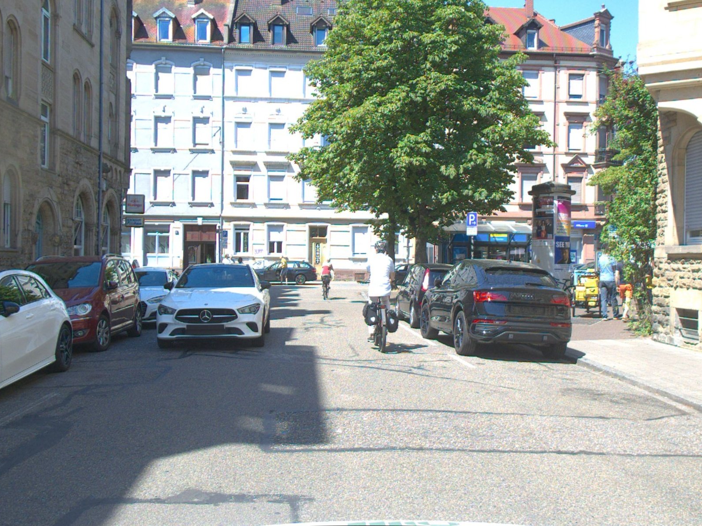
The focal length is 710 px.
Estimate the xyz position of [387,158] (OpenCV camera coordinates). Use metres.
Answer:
(1.13, -3.10, 21.94)

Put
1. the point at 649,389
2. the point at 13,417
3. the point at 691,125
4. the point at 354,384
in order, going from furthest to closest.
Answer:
the point at 691,125, the point at 649,389, the point at 354,384, the point at 13,417

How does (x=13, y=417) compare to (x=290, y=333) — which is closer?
(x=13, y=417)

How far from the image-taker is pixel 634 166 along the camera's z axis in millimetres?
14846

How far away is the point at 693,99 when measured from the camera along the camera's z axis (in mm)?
11684

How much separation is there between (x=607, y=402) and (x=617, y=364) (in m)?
3.10

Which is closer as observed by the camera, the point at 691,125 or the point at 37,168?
the point at 691,125

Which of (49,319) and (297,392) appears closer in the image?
(297,392)

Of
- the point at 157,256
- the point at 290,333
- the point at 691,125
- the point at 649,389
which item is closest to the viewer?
the point at 649,389

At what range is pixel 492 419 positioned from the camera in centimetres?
699

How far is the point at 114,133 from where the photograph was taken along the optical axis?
29982mm

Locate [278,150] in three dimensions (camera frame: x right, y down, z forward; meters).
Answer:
(-5.14, -7.66, 50.48)

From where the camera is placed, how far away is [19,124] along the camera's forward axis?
1995 centimetres

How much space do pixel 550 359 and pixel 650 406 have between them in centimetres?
397

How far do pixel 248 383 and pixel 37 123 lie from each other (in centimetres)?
1580

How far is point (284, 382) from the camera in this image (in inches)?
342

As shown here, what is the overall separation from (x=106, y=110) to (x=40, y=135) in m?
7.07

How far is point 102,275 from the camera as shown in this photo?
12.6 metres

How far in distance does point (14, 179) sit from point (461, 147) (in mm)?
13480

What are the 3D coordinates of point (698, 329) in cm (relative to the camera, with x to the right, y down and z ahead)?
(628, 115, 1267)

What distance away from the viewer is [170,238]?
49.9m

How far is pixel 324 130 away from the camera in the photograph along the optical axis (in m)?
22.9

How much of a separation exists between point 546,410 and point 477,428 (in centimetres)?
139
